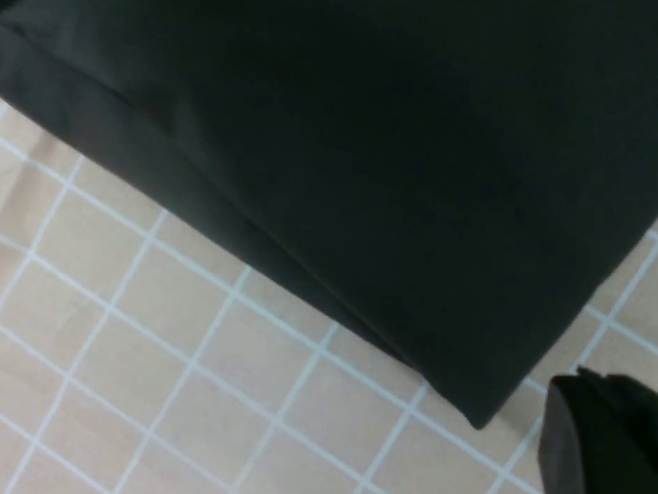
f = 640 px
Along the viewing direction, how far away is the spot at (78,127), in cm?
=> The spot at (78,127) sits about 30.6 centimetres away.
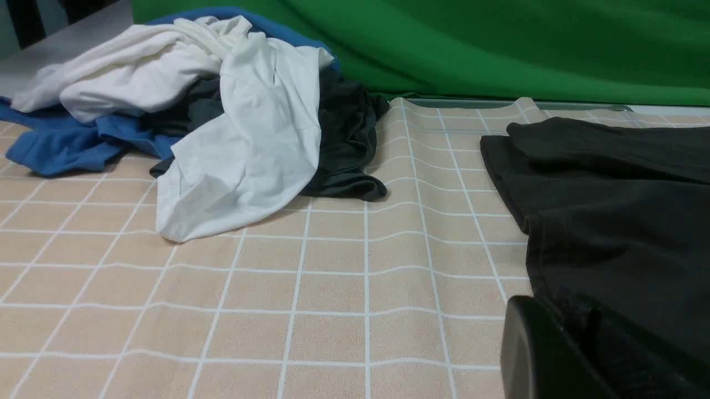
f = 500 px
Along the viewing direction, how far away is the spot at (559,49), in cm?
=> The spot at (559,49) sits about 62.2 centimetres away.
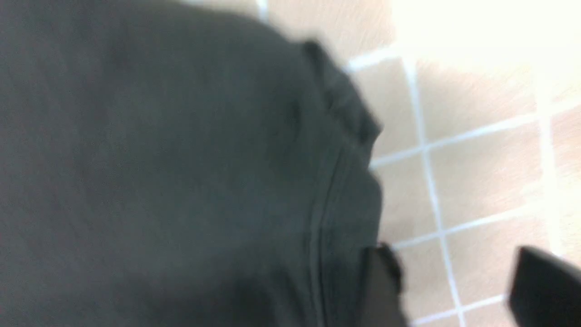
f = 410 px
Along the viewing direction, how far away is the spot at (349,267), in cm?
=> The spot at (349,267) sits about 17.6 centimetres away.
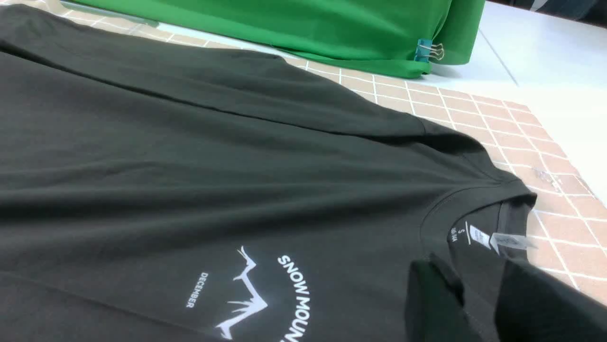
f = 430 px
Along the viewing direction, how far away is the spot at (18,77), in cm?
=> The spot at (18,77) sits about 43.7 centimetres away.
